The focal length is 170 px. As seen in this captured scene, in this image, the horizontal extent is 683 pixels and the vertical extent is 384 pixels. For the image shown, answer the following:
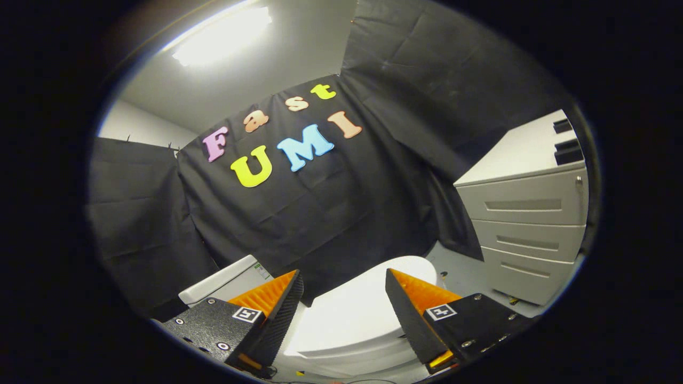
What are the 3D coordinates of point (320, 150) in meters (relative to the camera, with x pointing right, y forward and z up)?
(-0.180, 1.164, 0.390)

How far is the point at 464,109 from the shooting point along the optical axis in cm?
60.9

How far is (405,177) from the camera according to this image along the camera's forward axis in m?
1.12

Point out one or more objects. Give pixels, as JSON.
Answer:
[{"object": "white drawer cabinet", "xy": [525, 224]}]

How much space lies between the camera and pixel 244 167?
1097 millimetres

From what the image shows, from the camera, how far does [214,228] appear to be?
0.94 m

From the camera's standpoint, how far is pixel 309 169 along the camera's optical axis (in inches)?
44.16

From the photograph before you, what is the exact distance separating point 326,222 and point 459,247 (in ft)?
2.68

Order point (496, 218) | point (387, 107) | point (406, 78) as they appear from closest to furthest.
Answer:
1. point (496, 218)
2. point (406, 78)
3. point (387, 107)

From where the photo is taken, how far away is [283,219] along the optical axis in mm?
1021

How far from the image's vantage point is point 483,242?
33.3cm

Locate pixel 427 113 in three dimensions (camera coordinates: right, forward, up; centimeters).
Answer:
(46.2, 81.8, 56.2)

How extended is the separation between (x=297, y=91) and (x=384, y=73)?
0.88m

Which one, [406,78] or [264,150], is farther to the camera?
[264,150]

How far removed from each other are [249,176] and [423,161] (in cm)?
117.0

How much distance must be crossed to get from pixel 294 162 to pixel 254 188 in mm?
341

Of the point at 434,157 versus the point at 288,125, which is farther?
the point at 288,125

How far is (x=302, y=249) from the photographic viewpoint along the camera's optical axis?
0.98m
